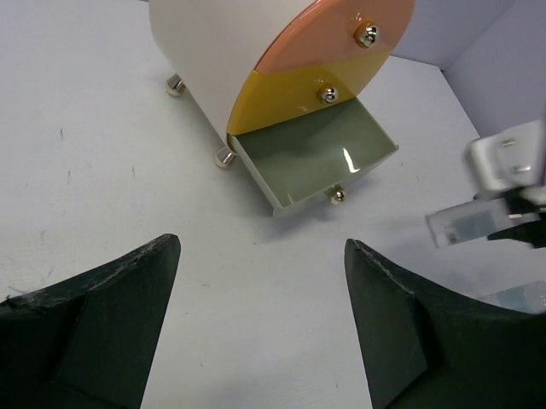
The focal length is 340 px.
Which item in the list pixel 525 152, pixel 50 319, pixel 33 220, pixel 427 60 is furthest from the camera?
pixel 427 60

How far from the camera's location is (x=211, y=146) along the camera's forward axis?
437mm

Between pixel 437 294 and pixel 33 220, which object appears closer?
pixel 437 294

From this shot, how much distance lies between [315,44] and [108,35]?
0.332m

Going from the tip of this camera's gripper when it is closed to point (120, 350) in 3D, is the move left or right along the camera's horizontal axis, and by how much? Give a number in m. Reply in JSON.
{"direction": "left", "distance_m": 0.038}

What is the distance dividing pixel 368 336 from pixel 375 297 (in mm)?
17

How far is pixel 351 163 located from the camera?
1.316 ft

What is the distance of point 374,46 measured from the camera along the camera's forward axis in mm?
341

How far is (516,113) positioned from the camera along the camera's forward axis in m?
0.713

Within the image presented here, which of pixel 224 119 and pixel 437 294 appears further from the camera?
pixel 224 119

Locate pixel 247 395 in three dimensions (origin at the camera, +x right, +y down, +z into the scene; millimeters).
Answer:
(-24, 180, 319)

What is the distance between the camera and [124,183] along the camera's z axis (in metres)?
0.368

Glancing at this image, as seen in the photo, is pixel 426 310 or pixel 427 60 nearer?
pixel 426 310

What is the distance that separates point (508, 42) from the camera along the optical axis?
2.368 ft

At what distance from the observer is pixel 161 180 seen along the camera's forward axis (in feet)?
1.270

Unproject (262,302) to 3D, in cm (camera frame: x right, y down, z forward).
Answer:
(-1.2, 10.4, 36.8)

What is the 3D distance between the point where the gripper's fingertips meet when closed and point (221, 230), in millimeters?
244

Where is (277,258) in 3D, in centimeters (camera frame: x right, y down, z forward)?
(0.6, 6.1, 40.0)

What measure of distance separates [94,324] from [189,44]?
316 millimetres

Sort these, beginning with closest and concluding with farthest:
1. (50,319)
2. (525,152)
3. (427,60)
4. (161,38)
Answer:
(50,319) < (525,152) < (161,38) < (427,60)

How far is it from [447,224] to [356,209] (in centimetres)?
14.7

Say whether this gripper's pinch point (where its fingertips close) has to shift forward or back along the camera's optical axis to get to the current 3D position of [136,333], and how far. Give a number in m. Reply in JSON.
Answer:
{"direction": "back", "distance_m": 0.043}

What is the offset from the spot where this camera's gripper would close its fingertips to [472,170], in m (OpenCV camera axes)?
(0.147, -0.043, 0.087)

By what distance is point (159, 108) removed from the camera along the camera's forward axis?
433mm

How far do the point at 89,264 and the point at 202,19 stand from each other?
252 mm

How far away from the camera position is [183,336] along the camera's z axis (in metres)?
0.321

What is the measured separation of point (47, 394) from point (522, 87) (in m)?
0.904
